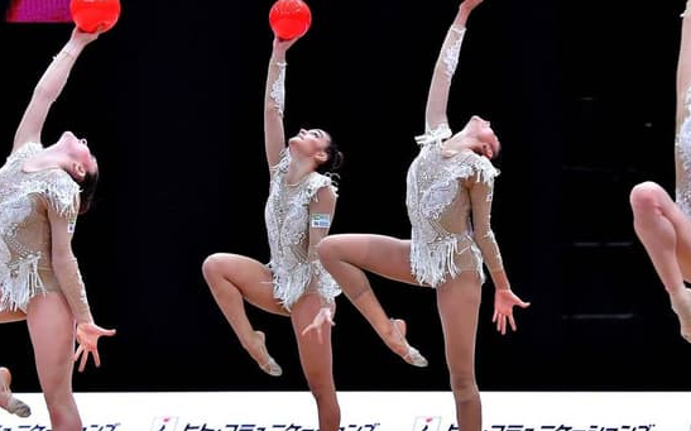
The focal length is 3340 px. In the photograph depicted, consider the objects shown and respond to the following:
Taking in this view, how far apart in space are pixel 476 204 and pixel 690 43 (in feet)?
8.94

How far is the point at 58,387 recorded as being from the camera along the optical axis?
465 inches

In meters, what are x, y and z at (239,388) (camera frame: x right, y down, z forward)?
(-0.62, 1.02, 19.67)

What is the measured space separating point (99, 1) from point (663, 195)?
104 inches

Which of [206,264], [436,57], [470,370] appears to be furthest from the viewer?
[436,57]

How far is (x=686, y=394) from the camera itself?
16740 millimetres

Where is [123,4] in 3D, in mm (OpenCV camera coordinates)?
(-1293, -1227, 19446)

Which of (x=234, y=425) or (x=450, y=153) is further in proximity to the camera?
(x=234, y=425)

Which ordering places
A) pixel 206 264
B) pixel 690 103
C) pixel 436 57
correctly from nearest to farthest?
1. pixel 690 103
2. pixel 206 264
3. pixel 436 57

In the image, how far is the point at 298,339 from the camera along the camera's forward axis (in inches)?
604

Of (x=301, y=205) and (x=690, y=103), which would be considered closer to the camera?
(x=690, y=103)

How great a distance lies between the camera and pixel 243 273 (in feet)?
51.0

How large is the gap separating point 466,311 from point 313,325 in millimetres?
1206

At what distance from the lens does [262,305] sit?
15712 mm

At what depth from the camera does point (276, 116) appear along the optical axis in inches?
605

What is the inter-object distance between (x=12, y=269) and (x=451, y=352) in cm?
206

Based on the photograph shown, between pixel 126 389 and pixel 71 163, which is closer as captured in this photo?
pixel 71 163

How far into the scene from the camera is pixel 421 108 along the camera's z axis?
62.2 feet

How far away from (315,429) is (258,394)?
1.33 ft

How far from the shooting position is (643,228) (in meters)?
10.7

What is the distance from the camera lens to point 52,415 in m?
11.8

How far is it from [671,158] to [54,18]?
3.52 m

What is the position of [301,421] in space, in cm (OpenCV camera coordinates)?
(-23, 109, 1769)
